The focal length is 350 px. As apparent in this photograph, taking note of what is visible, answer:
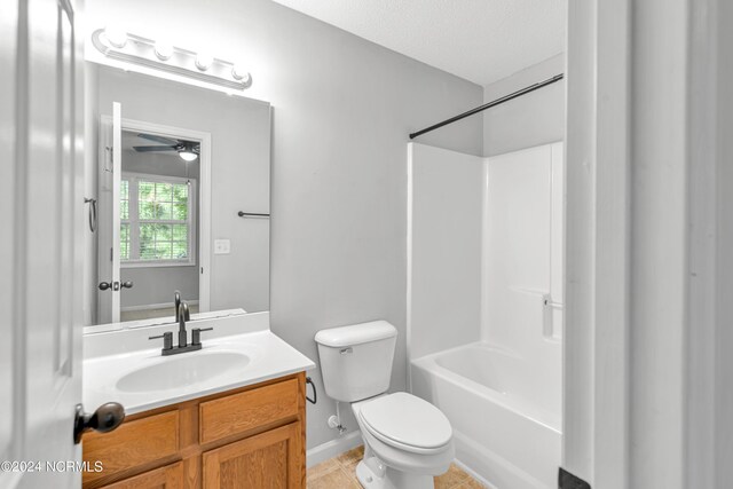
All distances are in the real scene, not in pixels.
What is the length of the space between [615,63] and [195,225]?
1.69 m

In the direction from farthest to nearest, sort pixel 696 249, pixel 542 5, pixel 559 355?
pixel 559 355
pixel 542 5
pixel 696 249

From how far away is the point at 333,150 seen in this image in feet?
6.72

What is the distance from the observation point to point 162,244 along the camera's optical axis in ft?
5.18

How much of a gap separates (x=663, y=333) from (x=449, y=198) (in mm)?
2261

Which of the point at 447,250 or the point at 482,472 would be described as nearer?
the point at 482,472

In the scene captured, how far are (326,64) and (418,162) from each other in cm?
82

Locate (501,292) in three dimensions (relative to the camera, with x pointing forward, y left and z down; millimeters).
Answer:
(2645, -1015, 363)

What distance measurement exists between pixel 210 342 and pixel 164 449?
543 mm

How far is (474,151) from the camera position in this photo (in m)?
2.79

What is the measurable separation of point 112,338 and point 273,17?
5.62ft

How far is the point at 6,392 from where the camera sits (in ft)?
1.24

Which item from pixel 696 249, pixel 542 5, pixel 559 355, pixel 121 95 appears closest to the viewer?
pixel 696 249

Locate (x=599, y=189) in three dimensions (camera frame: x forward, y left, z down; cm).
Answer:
(36, -24, -6)

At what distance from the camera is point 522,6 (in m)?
1.86

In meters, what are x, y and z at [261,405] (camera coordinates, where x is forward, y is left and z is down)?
(1.31, 0.39, 0.60)

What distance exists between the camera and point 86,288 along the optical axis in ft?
4.63

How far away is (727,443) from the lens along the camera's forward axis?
353 mm

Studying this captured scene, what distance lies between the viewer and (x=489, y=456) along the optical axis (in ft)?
6.08

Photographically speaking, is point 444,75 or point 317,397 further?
point 444,75

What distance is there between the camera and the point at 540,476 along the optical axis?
1645mm

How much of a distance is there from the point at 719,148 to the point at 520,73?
8.65 feet
